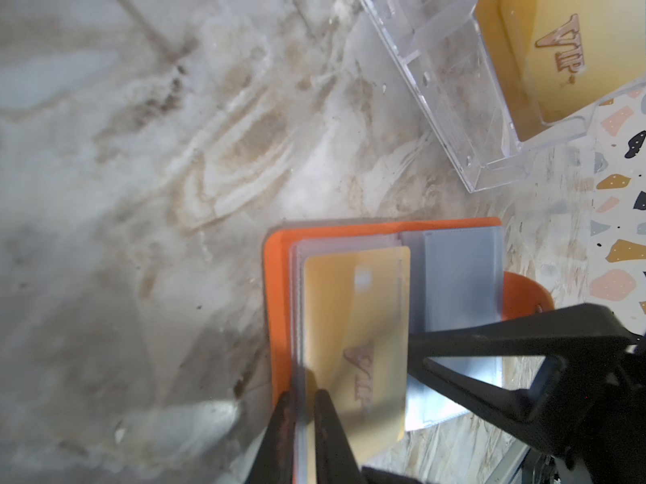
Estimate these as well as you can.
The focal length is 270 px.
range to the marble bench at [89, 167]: 62 millimeters
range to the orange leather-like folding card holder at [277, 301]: 92 millimeters
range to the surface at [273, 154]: 94 millimeters
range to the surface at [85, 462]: 61 millimeters
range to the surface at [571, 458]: 116 millimeters
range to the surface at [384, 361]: 115 millimeters
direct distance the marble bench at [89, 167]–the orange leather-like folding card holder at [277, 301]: 62 millimeters
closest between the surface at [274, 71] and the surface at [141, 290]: the surface at [141, 290]
